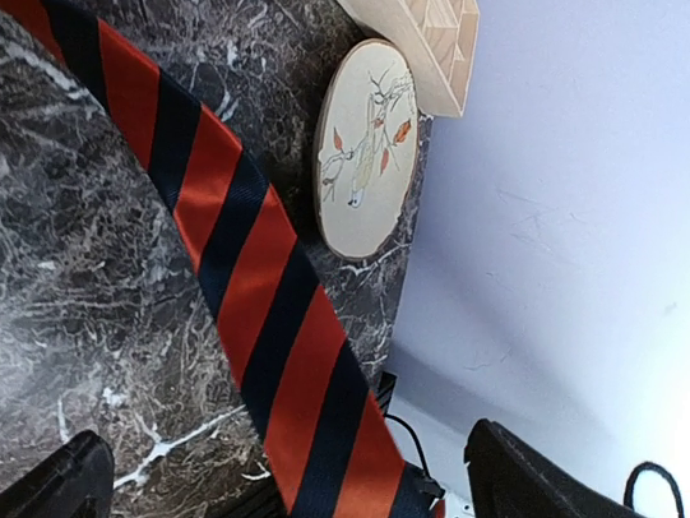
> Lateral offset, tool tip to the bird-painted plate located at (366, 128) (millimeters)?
Right 73 millimeters
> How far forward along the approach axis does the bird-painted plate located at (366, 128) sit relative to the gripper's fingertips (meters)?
0.325 meters
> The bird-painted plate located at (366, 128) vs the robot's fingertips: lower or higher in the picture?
Higher
